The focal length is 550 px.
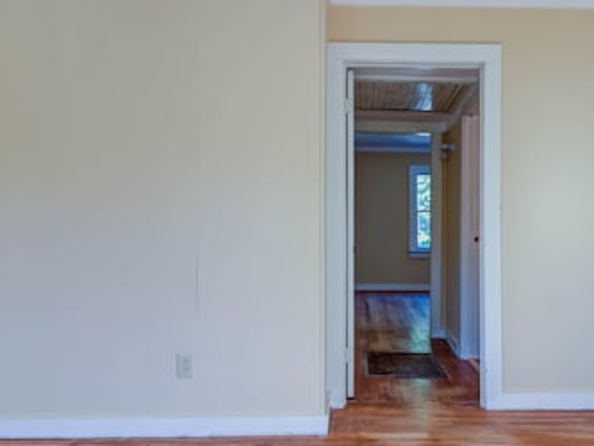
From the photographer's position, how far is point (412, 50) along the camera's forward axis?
3063 mm

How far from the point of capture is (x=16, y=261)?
2910mm

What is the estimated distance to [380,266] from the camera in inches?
364

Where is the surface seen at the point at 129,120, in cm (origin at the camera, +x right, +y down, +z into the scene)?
(-80, -50, 287)

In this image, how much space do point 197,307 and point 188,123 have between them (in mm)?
906

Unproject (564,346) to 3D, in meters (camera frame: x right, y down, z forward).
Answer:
(1.53, 0.71, 2.96)

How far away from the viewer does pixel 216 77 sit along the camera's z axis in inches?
111

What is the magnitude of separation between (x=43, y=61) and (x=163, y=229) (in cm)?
98

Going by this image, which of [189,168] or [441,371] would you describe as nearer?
[189,168]

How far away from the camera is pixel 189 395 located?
283 cm

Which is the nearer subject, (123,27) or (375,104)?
(123,27)

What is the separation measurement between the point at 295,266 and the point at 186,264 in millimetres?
534

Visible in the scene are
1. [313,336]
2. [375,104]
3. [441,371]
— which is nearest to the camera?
[313,336]

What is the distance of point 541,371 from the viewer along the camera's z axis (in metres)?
2.98

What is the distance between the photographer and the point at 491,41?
9.90 ft

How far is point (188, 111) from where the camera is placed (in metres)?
2.84

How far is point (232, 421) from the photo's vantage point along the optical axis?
2.80 m

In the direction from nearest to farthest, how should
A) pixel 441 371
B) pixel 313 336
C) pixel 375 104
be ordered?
pixel 313 336
pixel 441 371
pixel 375 104

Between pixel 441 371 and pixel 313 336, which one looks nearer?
pixel 313 336

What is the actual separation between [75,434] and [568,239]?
277 cm

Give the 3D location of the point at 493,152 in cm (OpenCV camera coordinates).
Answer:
(112, -40, 302)

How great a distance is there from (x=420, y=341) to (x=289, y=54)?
10.7ft

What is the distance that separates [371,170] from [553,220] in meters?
6.30
